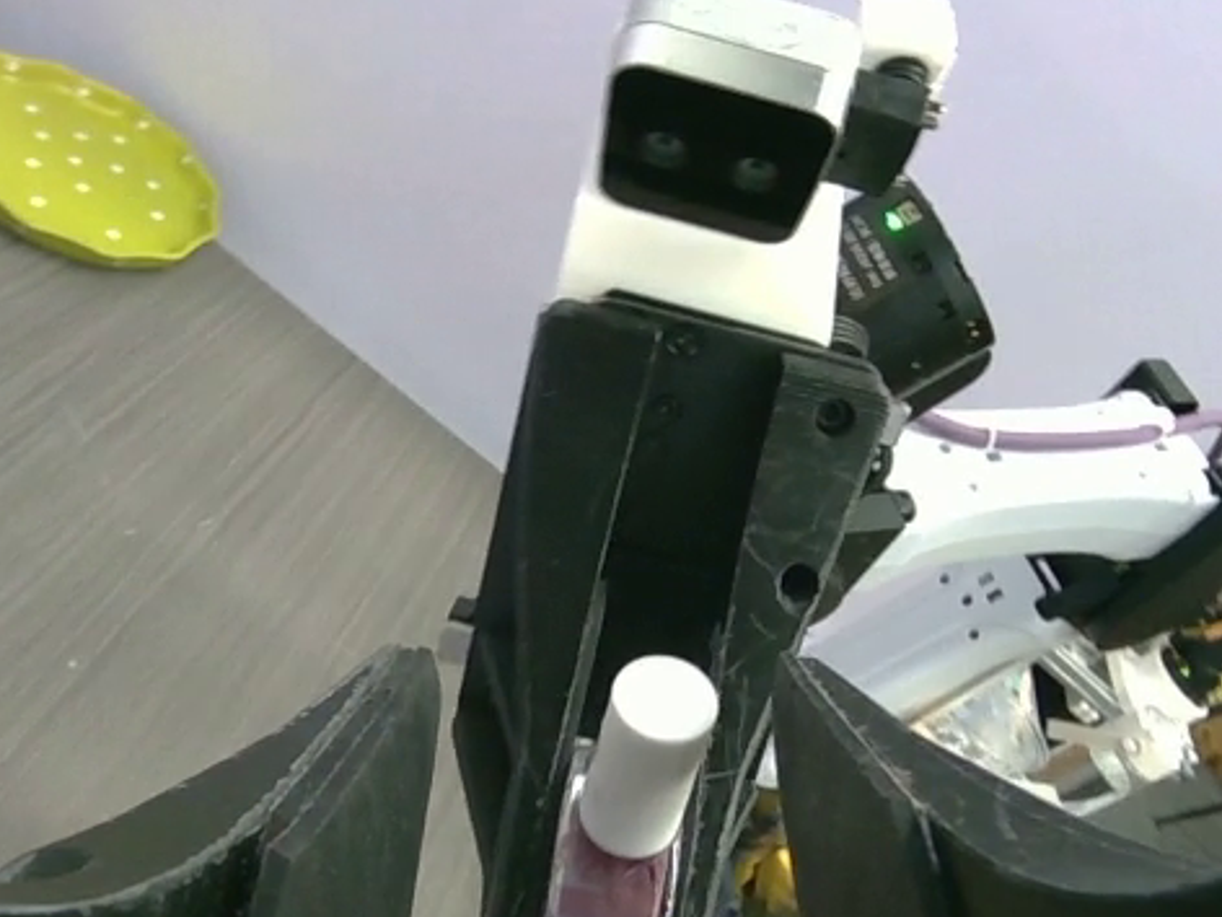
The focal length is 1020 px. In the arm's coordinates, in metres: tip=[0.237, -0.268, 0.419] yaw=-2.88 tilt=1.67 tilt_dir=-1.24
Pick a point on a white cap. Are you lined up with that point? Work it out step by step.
White cap: pixel (664, 700)
Where the gripper would land if it went straight down: (600, 660)
Error right in the image ~ 0.007 m
Error up in the image ~ -0.008 m
Image right, in the arm's axes = (cos(yaw), sin(yaw)) = (cos(-2.88), sin(-2.88)) = (-0.966, -0.259)
Image up, in the arm's axes = (-sin(yaw), cos(yaw)) = (0.259, -0.966)
Move = error right * image right + error up * image up = 0.007 * (-0.966, -0.259) + (-0.008) * (0.259, -0.966) = (-0.009, 0.006) m
New position = tip + move = (0.237, -0.268) + (-0.009, 0.006) = (0.228, -0.262) m
Length of the move = sqrt((-0.009)**2 + 0.006**2) = 0.011 m
Lined up (within 0.02 m)? 0.011 < 0.02, so yes
